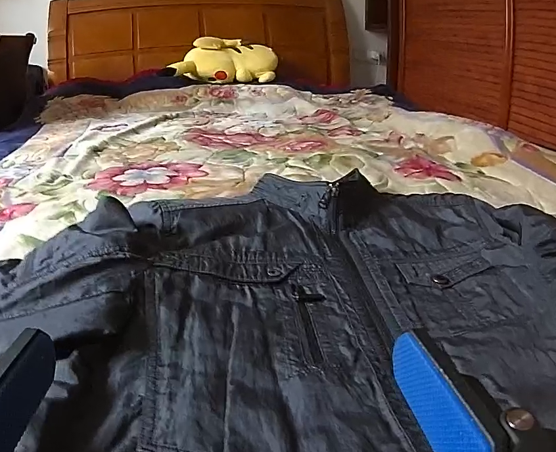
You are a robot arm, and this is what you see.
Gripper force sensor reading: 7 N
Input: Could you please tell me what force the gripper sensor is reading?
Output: 7 N
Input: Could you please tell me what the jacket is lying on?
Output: The jacket is lying on the bed.
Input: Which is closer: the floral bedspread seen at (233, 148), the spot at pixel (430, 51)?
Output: the floral bedspread seen at (233, 148)
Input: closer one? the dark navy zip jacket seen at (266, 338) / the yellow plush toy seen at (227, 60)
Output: the dark navy zip jacket
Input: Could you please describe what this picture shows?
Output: A dark zip jacket is laid out on a bed with a floral bedspread, with a yellow plush toy near the wooden headboard and gripper fingers at the bottom edges.
